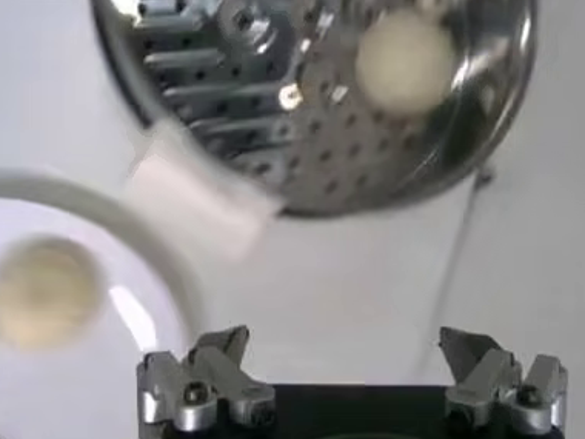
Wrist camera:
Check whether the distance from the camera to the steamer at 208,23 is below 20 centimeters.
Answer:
No
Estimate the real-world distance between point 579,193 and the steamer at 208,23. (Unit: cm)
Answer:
Approximately 37.3 centimeters
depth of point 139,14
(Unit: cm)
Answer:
Approximately 33.6 centimeters
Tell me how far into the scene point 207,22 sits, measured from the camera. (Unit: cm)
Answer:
Approximately 34.6 centimeters
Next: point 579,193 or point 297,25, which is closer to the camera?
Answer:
Point 297,25
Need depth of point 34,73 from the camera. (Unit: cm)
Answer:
Approximately 44.4 centimeters
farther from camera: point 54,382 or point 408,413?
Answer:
Point 54,382
